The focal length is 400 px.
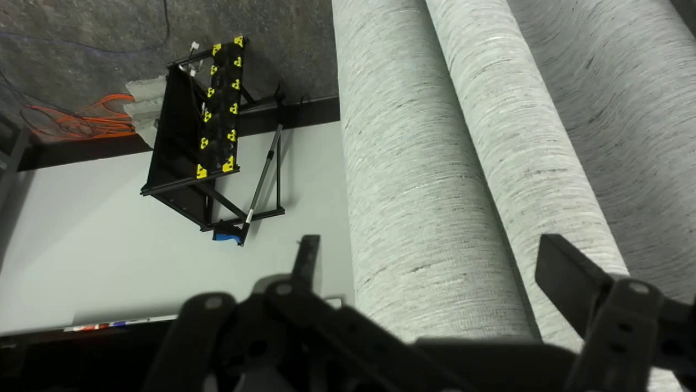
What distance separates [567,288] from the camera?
5.42 inches

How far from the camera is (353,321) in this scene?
9.4 cm

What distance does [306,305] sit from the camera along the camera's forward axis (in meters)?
0.106

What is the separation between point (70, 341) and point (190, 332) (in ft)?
6.528

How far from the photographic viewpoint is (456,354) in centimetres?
9.1

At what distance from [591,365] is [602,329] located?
0.017 metres

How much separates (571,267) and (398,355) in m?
0.083

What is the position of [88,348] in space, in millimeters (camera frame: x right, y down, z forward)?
(-1046, 614, 1626)

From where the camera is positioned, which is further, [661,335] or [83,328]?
[83,328]

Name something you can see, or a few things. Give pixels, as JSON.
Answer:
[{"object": "curtain", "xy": [418, 162]}]

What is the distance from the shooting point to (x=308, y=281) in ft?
0.411

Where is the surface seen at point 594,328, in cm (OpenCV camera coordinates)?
(5.6, 3.0, 9.1)

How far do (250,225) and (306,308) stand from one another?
1.652 metres

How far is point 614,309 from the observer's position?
0.099 metres

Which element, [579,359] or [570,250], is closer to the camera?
[579,359]

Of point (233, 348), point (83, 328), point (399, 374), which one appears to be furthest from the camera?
point (83, 328)

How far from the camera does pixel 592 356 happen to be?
80 millimetres

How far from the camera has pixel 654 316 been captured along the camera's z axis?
9.9cm
